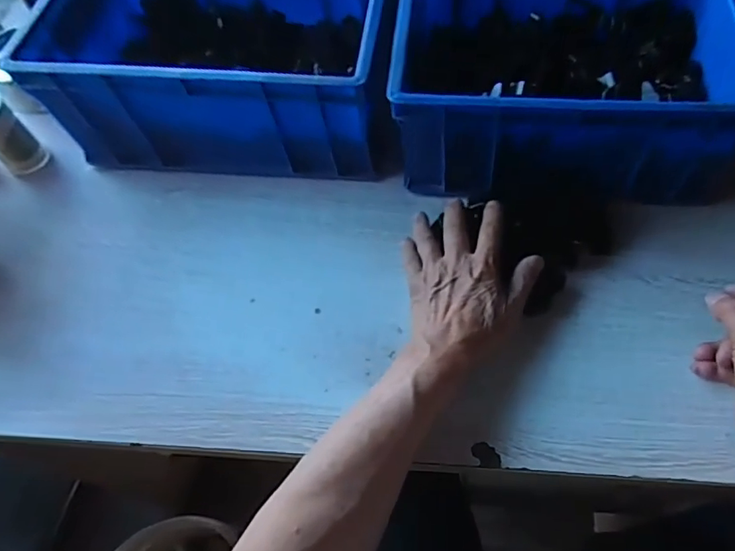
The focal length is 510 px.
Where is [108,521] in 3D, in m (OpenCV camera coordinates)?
(-0.552, 0.542, 1.156)

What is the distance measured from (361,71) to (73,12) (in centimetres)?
33.3

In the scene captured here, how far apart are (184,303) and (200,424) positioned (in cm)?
13.0

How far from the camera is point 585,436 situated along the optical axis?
403 mm

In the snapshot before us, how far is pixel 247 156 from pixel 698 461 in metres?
0.53

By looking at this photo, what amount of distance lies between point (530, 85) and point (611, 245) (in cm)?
20.6

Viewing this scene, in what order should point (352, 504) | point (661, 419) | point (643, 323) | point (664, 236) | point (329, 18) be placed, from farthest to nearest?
point (329, 18) → point (664, 236) → point (643, 323) → point (661, 419) → point (352, 504)

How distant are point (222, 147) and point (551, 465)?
45.2 cm

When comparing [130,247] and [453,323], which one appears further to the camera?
[130,247]

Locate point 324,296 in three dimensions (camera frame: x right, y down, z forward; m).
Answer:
(-0.039, 0.023, 0.517)

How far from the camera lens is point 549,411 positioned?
0.42 meters

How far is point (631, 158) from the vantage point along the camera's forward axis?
1.490ft

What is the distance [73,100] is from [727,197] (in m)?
0.67

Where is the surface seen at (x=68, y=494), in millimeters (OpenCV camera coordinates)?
(-615, 468, 1137)

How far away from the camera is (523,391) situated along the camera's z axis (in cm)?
43.0

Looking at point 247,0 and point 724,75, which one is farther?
point 247,0

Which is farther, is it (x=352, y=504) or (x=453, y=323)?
(x=453, y=323)

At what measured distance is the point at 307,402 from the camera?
458 mm

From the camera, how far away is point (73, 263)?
0.60 m

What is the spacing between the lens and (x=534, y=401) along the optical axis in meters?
0.42

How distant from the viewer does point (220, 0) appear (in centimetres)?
69.8

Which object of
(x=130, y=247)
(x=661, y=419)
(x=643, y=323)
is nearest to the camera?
(x=661, y=419)

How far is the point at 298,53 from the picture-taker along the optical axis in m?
0.67
